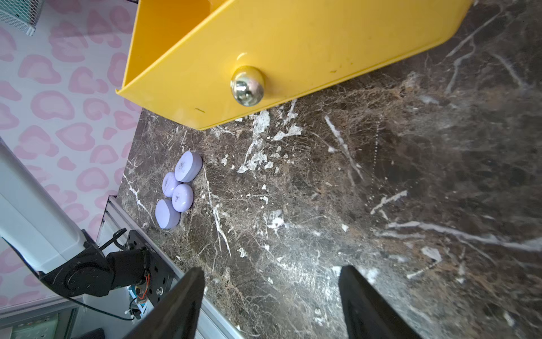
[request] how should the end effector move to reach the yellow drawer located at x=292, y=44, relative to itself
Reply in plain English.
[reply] It's 1cm to the right, 10cm up and 6cm forward.
